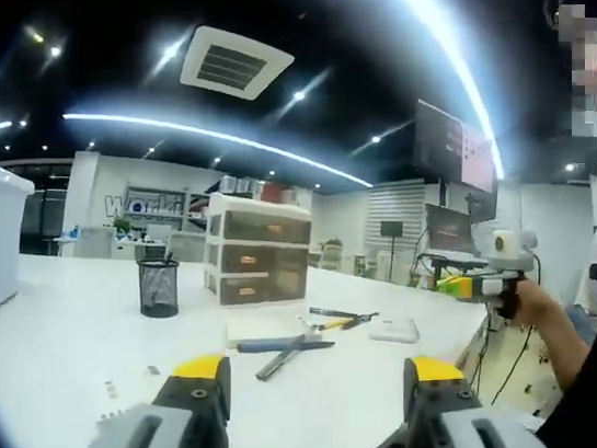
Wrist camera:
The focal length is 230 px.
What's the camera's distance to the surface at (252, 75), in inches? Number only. 75.6
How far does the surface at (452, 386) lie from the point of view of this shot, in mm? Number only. 57
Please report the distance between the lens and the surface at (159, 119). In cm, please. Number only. 304.3
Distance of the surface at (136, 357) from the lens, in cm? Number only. 19.4
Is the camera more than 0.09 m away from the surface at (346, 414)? Yes.
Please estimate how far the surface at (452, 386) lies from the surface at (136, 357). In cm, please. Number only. 30.9
